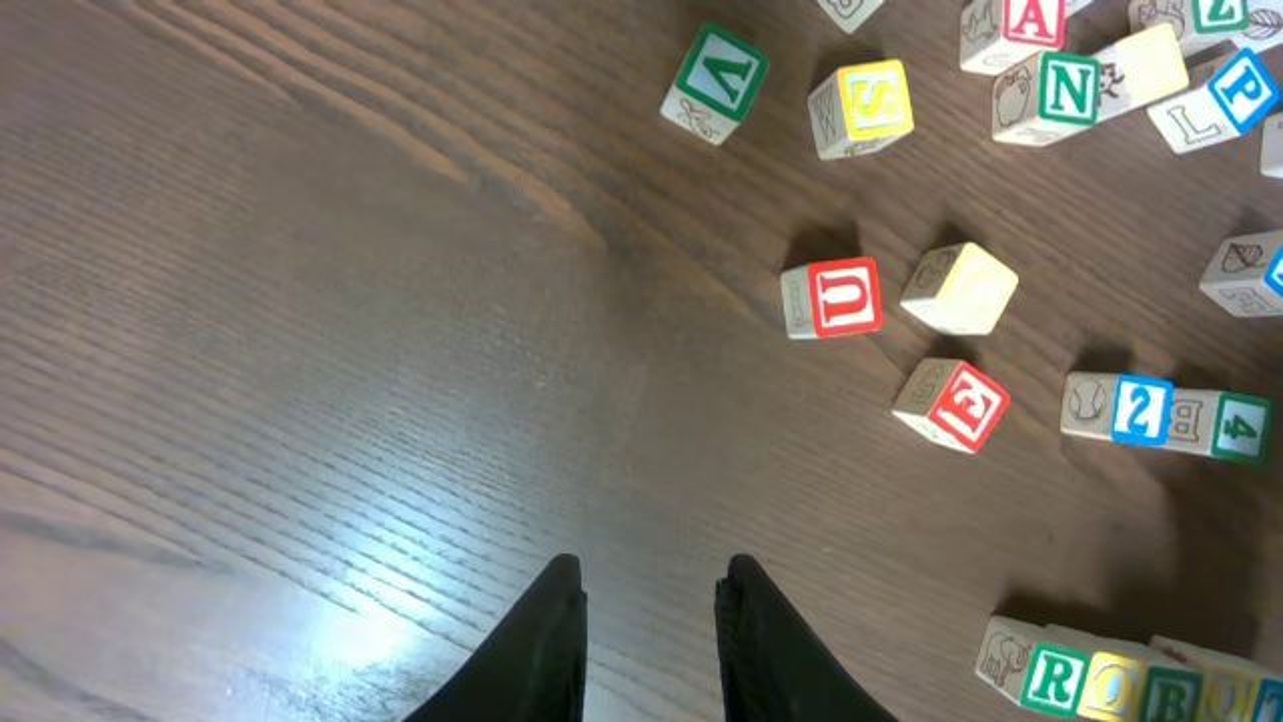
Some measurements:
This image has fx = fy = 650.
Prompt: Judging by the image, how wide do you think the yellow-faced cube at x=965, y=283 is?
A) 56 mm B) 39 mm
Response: B

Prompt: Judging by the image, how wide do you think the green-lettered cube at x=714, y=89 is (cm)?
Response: 3.0 cm.

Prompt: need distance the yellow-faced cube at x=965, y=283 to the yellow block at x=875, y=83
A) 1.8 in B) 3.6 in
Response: B

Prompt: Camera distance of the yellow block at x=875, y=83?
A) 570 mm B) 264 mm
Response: B

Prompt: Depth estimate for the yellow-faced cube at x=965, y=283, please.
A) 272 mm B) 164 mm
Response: A

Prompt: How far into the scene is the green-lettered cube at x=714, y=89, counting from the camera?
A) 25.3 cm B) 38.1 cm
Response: A

